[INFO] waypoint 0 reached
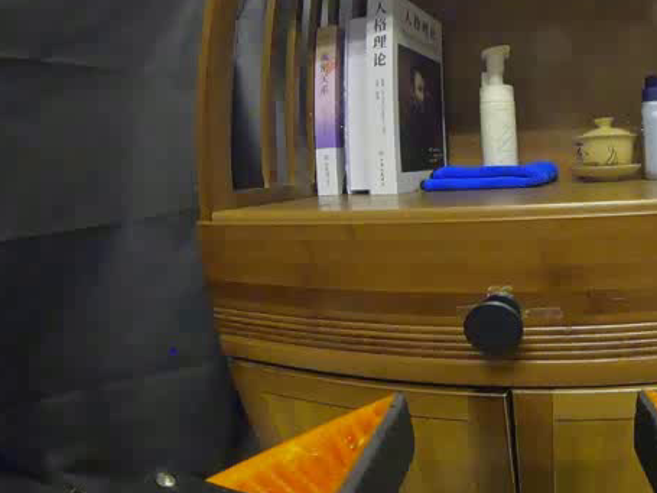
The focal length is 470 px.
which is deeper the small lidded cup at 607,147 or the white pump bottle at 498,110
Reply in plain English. That's the white pump bottle.
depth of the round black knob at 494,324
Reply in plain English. About 275 mm.
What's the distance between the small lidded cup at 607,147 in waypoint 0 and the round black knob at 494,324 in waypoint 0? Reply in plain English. roughly 320 mm
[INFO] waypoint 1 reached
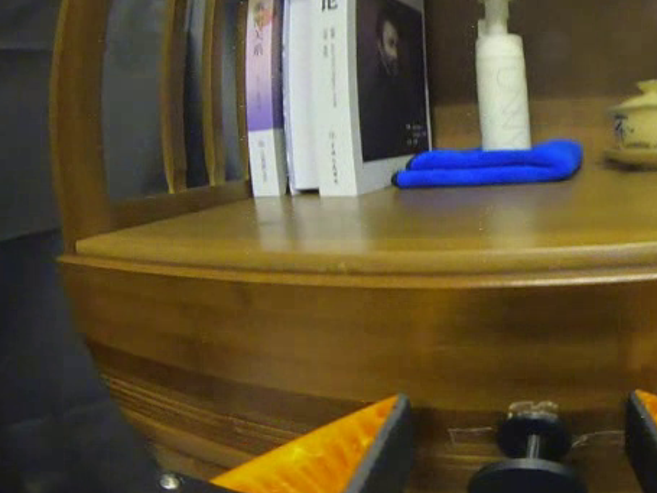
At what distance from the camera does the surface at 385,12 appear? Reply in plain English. The surface at 385,12 sits about 366 mm away.
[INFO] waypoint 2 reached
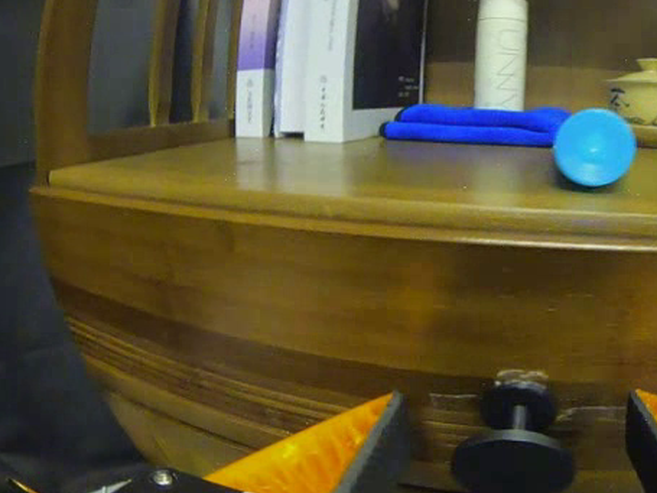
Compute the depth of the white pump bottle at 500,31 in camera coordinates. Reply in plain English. The camera is 327 mm from the white pump bottle at 500,31.
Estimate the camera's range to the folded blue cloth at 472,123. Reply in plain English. Looks like 319 mm.
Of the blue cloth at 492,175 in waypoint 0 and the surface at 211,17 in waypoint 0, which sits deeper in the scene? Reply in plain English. It would be the blue cloth at 492,175 in waypoint 0.
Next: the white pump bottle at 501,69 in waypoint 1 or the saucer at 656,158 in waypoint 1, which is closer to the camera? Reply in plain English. Looks like the saucer.
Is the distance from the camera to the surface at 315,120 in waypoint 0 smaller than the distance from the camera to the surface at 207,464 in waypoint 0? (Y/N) Y
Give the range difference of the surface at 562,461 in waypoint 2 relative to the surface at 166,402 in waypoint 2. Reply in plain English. Estimated -135 mm.
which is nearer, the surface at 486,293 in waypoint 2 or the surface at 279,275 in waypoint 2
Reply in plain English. Closer: the surface at 486,293 in waypoint 2
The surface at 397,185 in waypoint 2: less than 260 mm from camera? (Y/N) Y
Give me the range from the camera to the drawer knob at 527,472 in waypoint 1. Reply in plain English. Maybe 114 mm.
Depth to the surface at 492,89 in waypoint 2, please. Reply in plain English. I'd estimate 346 mm.
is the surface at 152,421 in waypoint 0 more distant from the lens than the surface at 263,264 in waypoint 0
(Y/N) Y
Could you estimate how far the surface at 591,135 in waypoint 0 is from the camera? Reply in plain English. It's roughly 452 mm from the lens.
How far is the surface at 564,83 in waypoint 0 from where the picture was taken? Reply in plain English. Estimated at 554 mm.
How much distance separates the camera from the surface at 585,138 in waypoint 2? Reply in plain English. Maybe 150 mm.
